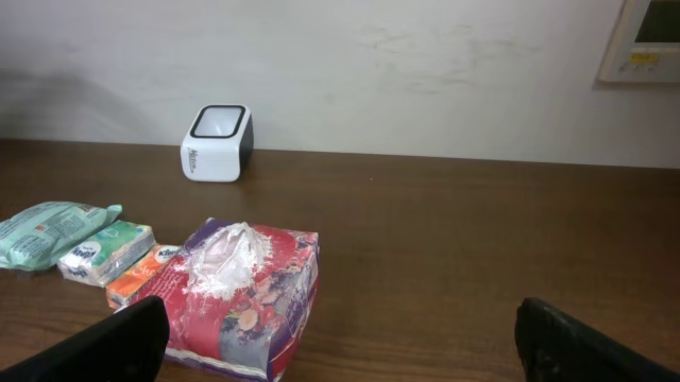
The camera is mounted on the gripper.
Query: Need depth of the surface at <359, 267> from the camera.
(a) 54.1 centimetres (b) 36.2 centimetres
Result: b
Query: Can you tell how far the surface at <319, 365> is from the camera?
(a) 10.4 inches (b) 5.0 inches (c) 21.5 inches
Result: a
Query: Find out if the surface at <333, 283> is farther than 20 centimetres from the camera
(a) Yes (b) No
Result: a
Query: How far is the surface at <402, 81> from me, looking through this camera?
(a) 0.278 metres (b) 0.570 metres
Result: b
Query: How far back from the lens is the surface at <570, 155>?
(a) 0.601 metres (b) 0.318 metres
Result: a
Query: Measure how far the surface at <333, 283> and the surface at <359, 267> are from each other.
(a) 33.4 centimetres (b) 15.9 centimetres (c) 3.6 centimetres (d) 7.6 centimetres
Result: c
